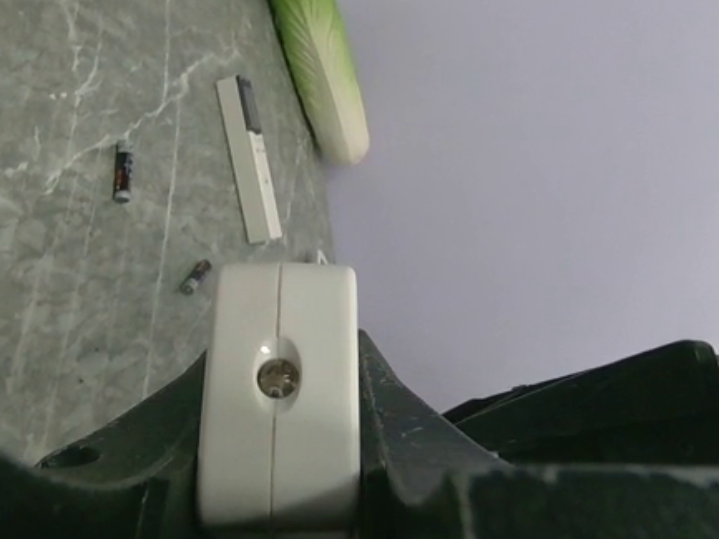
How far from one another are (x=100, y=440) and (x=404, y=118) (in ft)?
2.80

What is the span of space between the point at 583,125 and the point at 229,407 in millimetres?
837

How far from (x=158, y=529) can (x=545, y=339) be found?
0.81 meters

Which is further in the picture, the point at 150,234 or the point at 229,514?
the point at 150,234

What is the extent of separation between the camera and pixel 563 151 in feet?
2.76

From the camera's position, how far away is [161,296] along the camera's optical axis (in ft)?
1.43

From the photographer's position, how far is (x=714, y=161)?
799 mm

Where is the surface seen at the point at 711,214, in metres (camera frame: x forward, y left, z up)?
(0.795, -0.423, 0.066)

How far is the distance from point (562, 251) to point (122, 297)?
0.59 meters

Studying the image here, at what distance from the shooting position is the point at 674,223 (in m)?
0.80

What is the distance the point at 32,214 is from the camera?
330 mm

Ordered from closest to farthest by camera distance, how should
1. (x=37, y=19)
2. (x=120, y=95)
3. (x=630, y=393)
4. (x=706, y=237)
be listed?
(x=630, y=393)
(x=37, y=19)
(x=120, y=95)
(x=706, y=237)

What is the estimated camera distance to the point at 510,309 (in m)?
0.84

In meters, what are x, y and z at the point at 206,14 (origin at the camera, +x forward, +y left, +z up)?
(0.590, 0.141, 0.236)

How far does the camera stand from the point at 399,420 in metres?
0.10

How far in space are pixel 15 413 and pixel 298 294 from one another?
262 mm

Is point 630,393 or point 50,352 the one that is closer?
point 630,393

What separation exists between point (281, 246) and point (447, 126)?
33.4 centimetres

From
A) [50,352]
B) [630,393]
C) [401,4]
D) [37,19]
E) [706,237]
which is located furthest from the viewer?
[401,4]

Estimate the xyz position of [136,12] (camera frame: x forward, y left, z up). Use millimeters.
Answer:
(469, 165, 190)

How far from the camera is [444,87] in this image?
88.9 centimetres

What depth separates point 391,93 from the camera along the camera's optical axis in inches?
35.69
